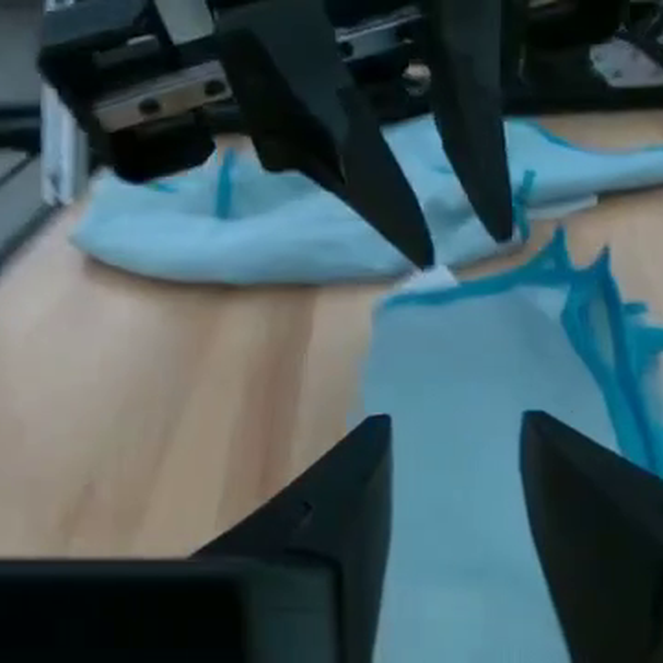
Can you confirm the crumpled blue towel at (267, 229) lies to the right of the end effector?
No

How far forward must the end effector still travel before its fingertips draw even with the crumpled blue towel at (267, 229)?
Roughly 22.5cm

